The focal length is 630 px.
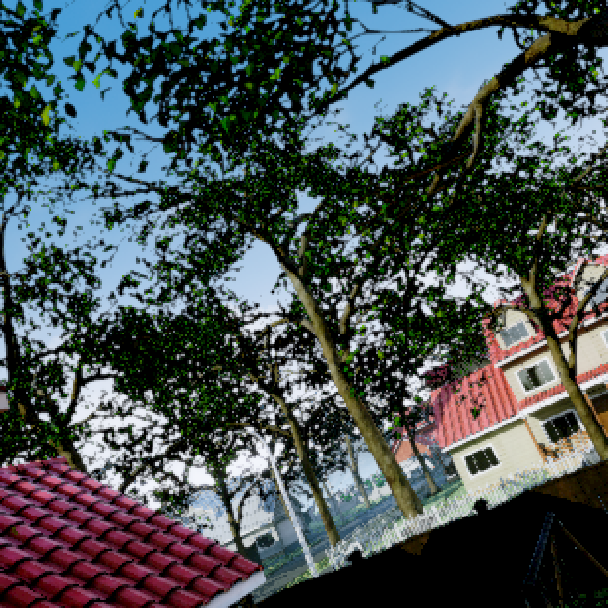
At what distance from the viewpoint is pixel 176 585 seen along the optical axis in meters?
9.46

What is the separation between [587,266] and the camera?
3292 centimetres

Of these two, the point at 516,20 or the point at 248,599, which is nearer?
the point at 516,20

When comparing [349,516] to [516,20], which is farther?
[349,516]

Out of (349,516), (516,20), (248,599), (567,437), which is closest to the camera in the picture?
(516,20)

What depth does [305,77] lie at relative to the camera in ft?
17.2

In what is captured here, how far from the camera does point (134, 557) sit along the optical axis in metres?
10.1

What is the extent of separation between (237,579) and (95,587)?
2.14 m

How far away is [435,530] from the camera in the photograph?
519 inches

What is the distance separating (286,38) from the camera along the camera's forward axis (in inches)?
204

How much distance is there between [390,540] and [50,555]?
2886 centimetres

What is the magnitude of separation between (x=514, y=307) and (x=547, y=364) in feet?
49.4

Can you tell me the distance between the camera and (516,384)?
3408 cm

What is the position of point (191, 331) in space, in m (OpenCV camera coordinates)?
(-2.94, 0.73, 17.47)

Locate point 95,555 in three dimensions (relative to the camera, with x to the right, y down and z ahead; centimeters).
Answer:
(-303, 373, 979)

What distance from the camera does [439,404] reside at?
38.8 m

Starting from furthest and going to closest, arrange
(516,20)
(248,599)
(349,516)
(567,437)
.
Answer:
(349,516), (567,437), (248,599), (516,20)

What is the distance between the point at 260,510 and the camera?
62.7 m

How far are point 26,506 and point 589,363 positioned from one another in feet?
96.7

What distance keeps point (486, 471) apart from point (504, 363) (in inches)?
252

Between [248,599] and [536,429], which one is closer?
[248,599]

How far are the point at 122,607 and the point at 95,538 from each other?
72.1 inches

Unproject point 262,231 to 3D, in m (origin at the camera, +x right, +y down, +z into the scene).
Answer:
(-2.16, -4.17, 36.09)
